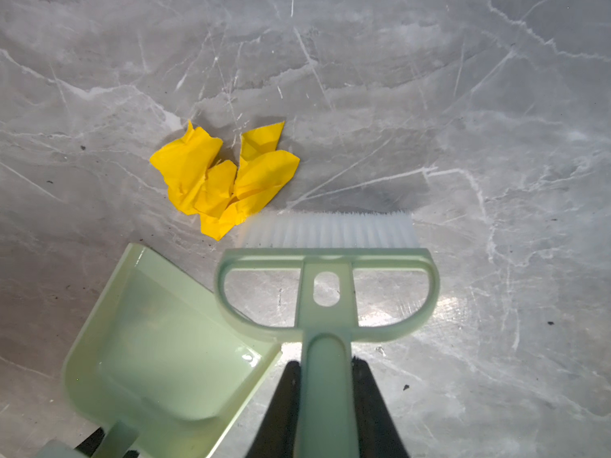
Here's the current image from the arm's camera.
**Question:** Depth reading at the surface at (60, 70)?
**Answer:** ~20.1 cm

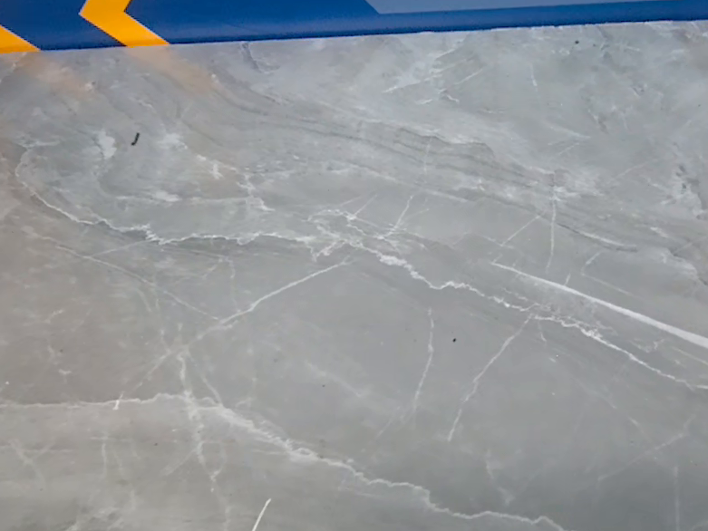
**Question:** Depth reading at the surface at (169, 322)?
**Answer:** ~26.0 cm

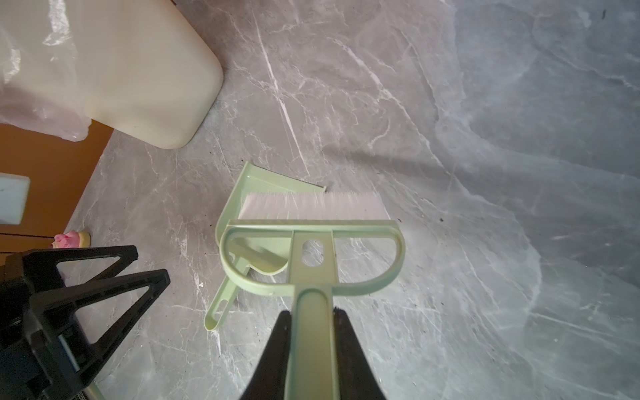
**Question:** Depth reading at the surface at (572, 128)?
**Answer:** ~20.5 cm

